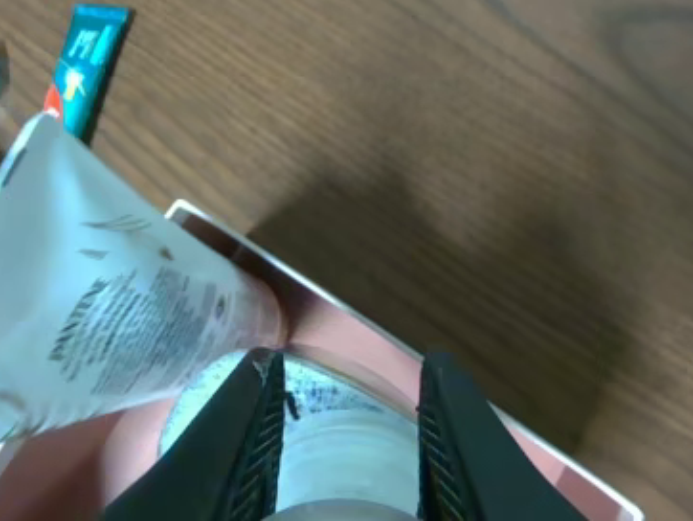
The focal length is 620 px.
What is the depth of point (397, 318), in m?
0.305
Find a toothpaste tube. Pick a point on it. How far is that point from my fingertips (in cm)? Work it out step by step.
Where the fingertips would meet: pixel (343, 401), depth ≈ 9.5 cm
Toothpaste tube: pixel (102, 22), depth ≈ 35.7 cm
Ahead = object depth - fingertip depth = 35.7 - 9.5 = 26.2 cm
Right of the fingertips ≈ -13.9 cm
Down from the fingertips ≈ -12.2 cm
Straight-line distance = √(ahead² + right² + down²) = √(26.2² + (-13.9)² + (-12.2)²) = 32.1 cm
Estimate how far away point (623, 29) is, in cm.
33.2
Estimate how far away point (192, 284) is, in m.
0.182
